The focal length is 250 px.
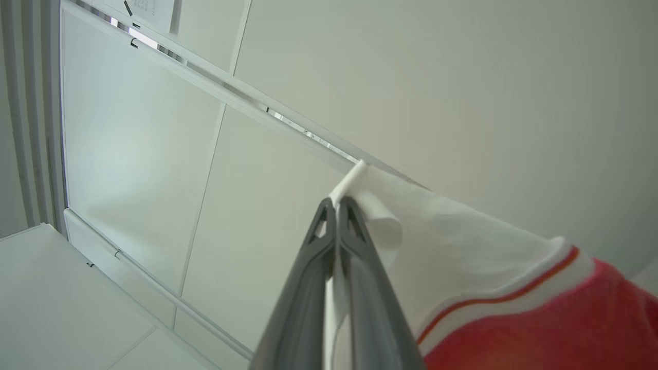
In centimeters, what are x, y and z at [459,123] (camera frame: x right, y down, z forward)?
(28.8, -13.3, 55.5)

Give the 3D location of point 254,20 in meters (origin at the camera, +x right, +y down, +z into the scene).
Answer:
(-0.204, -0.446, 0.678)

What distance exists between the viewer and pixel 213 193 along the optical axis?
0.892 m

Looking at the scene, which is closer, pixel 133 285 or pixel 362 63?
pixel 362 63

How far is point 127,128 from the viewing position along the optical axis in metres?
0.964

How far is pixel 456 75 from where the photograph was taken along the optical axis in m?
0.530

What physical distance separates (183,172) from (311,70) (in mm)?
605

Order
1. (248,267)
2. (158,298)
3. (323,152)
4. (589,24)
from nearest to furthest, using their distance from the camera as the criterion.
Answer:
(589,24)
(323,152)
(248,267)
(158,298)

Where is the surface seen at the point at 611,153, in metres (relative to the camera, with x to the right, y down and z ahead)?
(0.548, -0.059, 0.466)

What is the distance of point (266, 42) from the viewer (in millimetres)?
683

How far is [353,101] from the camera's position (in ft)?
2.076

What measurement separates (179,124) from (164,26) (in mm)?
309

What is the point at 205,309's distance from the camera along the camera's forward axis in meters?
1.060

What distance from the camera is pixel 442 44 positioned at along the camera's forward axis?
1.718 feet

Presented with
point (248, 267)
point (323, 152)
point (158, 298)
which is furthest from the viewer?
point (158, 298)

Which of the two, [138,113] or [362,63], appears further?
[138,113]

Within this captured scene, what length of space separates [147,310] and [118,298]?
0.455 ft

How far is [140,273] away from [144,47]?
3.182ft

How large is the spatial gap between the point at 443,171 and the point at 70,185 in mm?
1680

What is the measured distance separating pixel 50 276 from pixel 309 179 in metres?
1.291

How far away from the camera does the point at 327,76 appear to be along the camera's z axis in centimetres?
64.1

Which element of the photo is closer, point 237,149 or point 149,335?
point 237,149

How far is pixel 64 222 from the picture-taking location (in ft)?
4.255
